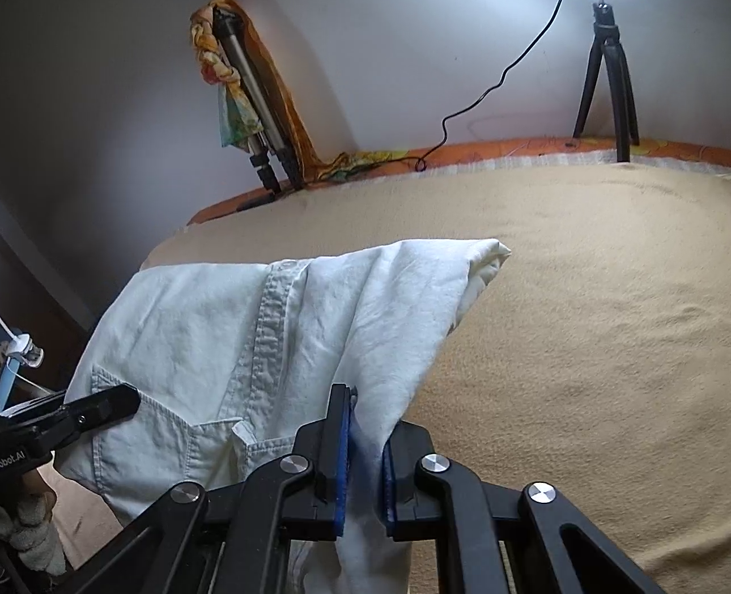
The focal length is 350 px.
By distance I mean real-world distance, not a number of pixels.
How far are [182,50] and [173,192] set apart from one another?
334 mm

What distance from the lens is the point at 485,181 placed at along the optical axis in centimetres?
36.1

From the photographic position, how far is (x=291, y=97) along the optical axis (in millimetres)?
432

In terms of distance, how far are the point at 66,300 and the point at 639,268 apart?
6.404 feet

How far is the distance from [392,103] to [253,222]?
0.265m

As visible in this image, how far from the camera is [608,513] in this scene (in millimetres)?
126

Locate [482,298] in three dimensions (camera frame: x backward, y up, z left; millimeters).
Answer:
(-255, -1, -88)

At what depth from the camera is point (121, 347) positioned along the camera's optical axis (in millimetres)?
185

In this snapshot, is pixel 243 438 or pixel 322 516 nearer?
pixel 322 516

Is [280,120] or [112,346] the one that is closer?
[112,346]

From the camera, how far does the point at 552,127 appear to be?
39.3cm

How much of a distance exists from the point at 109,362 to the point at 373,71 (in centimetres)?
45.7

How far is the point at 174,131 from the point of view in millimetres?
538

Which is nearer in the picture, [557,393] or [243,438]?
[243,438]

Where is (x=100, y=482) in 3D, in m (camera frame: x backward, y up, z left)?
(-0.130, -0.101, 0.145)

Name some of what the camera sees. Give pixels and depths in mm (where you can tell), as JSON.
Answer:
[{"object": "soft tan blanket", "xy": [610, 346], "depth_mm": 191}, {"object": "small black tripod", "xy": [616, 73]}, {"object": "orange sheet", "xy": [525, 151], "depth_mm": 392}]

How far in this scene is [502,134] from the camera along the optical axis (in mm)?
429

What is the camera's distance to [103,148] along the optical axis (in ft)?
1.954
